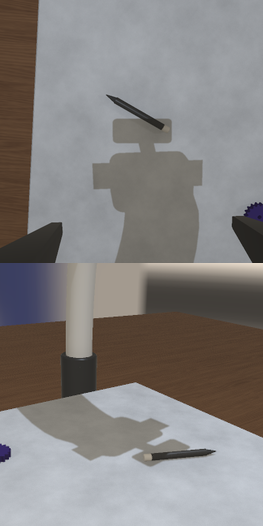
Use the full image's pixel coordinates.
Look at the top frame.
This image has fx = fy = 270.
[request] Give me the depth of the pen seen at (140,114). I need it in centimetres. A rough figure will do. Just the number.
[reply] 40
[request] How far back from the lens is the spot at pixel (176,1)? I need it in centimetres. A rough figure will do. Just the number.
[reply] 38
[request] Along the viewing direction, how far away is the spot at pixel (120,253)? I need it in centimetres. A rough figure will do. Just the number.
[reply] 44
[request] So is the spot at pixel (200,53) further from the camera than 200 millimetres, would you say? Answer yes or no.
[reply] yes
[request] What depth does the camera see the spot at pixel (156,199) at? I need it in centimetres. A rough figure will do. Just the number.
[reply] 43
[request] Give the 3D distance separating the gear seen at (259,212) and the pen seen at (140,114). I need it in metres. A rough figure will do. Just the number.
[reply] 0.25
